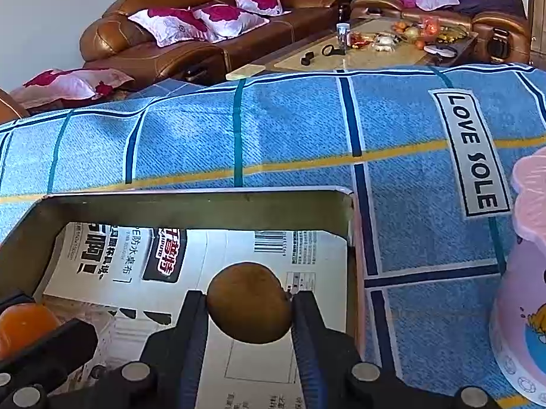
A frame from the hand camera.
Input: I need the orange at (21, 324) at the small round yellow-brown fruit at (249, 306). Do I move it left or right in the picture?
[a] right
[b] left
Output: a
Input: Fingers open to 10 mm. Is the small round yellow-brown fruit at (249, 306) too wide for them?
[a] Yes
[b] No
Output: a
